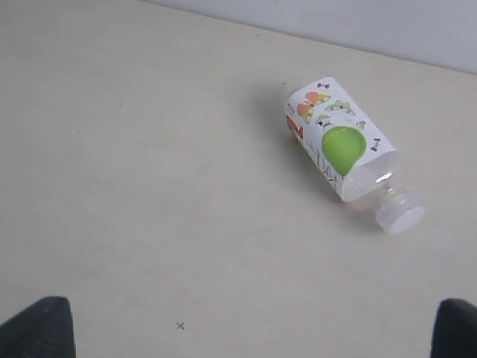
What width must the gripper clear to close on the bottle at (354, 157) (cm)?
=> Something like 6.7 centimetres.
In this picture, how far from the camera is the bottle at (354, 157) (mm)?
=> Somewhere near 472 millimetres.
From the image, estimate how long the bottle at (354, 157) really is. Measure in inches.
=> around 7.0 inches
